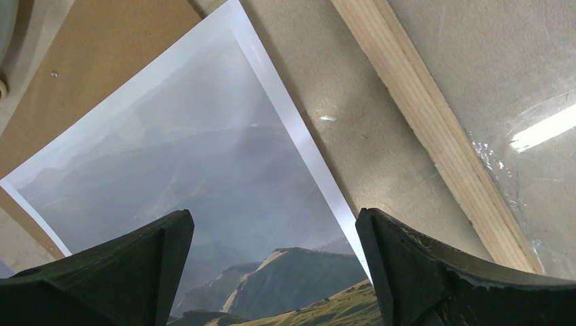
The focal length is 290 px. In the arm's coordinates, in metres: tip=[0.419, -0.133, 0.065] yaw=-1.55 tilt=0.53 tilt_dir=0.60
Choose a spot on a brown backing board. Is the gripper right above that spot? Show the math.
Brown backing board: pixel (115, 33)
Going straight down, the gripper lands at: (301, 179)
Offset right in the image ≈ -0.122 m
Offset up in the image ≈ 0.087 m
Image right, in the arm's axes = (cos(yaw), sin(yaw)) = (cos(-1.55), sin(-1.55)) = (0.021, -1.000)
Image up, in the arm's axes = (-sin(yaw), cos(yaw)) = (1.000, 0.021)
Move = offset right * image right + offset up * image up = -0.122 * (0.021, -1.000) + 0.087 * (1.000, 0.021) = (0.084, 0.124) m
New position = tip + move = (0.419, -0.133) + (0.084, 0.124) = (0.503, -0.009) m
Distance to move = sqrt(0.084^2 + 0.124^2) = 0.150 m
Lined up (within 0.02 m)? 0.150 >= 0.02, so no
